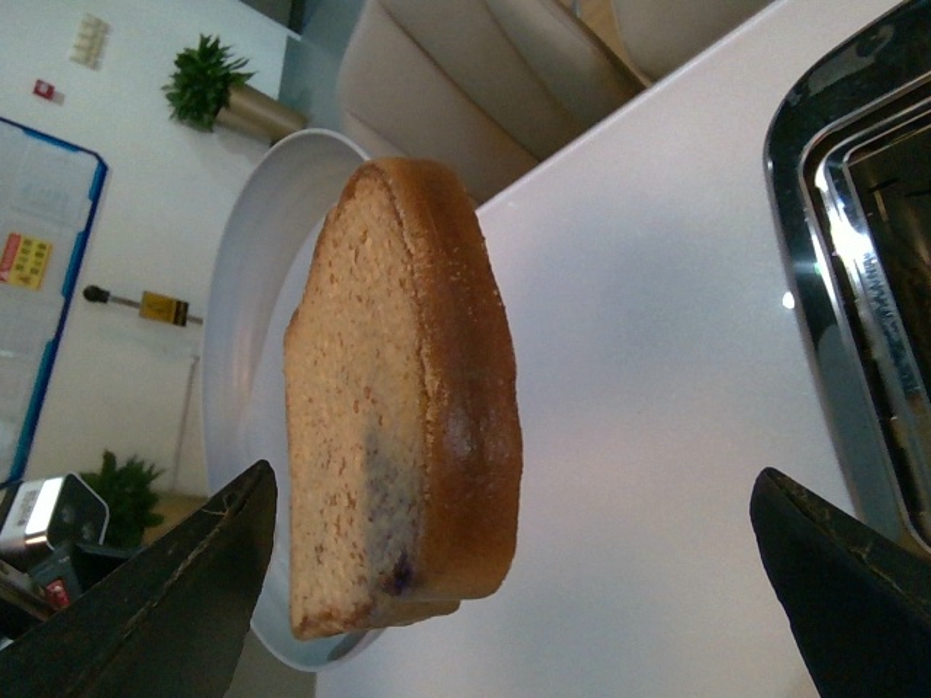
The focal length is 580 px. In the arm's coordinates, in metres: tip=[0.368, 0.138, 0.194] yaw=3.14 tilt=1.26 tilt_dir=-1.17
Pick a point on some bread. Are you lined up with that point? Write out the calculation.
Bread: at (400, 394)
Where the gripper would land if lowered vertically: (510, 485)
Offset right in the picture ≈ -0.012 m
Offset up in the picture ≈ 0.017 m
Picture right, in the arm's axes = (cos(yaw), sin(yaw)) = (cos(3.14), sin(3.14)) = (-1.000, 0.002)
Picture up, in the arm's axes = (-sin(yaw), cos(yaw)) = (-0.002, -1.000)
Move = offset right · picture right + offset up · picture up = -0.012 · (-1.000, 0.002) + 0.017 · (-0.002, -1.000) = (0.012, -0.017) m
New position = tip + move = (0.368, 0.138) + (0.012, -0.017) = (0.380, 0.121) m
Length of the move = √(0.012² + (-0.017)²) = 0.021 m
Lined up (within 0.02 m)? 0.021 ≥ 0.02, so no
